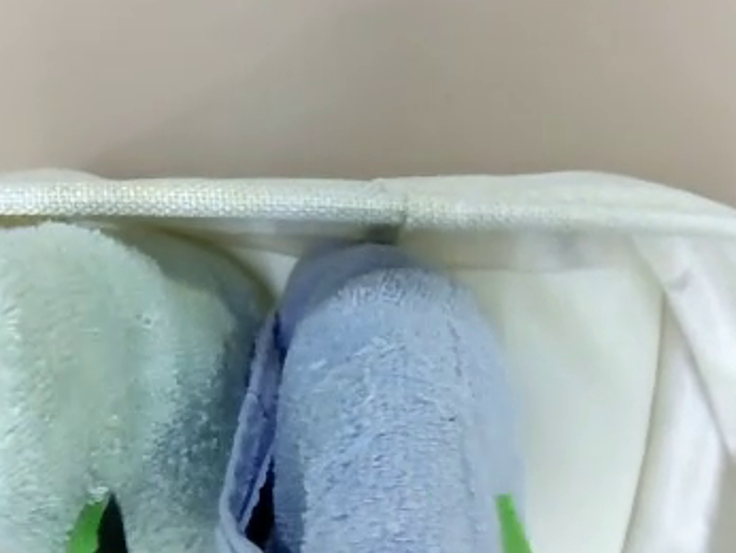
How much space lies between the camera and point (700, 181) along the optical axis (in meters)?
0.313

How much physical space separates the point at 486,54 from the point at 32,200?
0.652 ft

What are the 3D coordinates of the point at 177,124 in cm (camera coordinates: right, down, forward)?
(-7.4, -6.0, 29.3)

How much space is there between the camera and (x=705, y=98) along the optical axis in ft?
1.017

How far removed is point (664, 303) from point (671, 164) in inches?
2.31

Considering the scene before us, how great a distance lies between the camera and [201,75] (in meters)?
0.292

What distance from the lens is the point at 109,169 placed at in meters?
0.293

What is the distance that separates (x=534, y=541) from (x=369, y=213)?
0.674ft

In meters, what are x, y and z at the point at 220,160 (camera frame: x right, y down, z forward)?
(-0.057, -0.045, 0.296)

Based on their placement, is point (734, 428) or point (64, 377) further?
point (734, 428)

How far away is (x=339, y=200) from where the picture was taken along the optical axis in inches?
6.79

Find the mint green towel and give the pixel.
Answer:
(52, 392)

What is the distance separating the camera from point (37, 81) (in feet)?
0.941

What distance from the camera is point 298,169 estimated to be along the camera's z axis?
29.9 centimetres

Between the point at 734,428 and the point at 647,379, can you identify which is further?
the point at 647,379

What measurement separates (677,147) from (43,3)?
0.270 m

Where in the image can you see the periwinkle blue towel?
[379, 479]

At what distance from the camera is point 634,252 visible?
0.971 feet

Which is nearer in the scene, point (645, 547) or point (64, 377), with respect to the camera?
point (64, 377)
